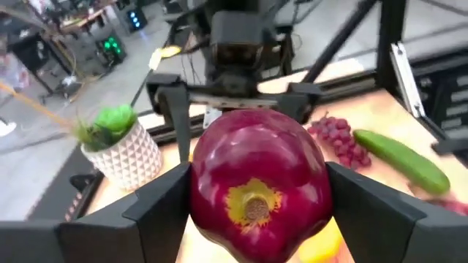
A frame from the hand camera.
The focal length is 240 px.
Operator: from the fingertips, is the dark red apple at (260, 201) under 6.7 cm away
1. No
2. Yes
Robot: 2
